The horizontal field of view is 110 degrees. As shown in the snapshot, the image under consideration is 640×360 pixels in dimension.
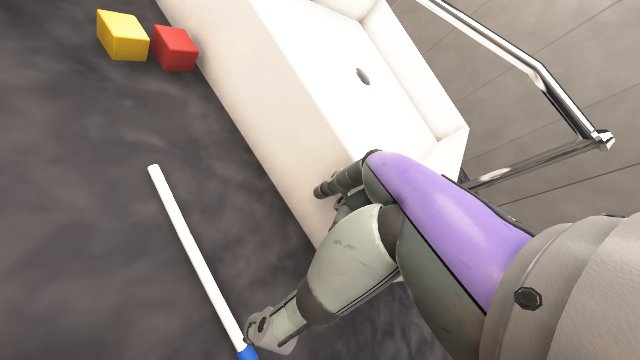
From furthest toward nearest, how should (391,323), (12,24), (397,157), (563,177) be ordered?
(563,177), (391,323), (12,24), (397,157)

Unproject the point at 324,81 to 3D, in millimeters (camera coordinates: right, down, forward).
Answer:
(8, -185, 427)

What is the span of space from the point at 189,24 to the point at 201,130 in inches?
4.75

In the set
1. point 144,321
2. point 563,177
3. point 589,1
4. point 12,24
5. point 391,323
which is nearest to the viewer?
point 144,321

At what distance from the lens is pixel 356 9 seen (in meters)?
0.715

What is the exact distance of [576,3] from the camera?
103.4cm

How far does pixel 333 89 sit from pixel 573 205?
1666 mm

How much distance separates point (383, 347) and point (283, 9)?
22.83 inches

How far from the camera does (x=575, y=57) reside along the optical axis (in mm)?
1090

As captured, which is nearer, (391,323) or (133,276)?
(133,276)

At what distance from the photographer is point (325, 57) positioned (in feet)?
1.565

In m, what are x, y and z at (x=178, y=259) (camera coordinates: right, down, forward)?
(-0.109, 0.061, 0.175)

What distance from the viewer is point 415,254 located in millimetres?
65

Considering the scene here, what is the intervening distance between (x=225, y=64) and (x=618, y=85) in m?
1.717

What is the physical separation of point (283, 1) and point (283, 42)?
1.193 ft

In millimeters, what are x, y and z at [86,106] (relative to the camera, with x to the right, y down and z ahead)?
(-184, -58, 179)

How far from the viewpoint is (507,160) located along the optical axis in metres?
1.371

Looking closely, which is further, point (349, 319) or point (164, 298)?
point (349, 319)

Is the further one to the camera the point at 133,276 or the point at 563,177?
the point at 563,177

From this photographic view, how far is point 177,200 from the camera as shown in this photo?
192mm

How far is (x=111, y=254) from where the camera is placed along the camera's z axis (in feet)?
0.499

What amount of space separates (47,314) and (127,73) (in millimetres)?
195

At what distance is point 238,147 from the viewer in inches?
10.07
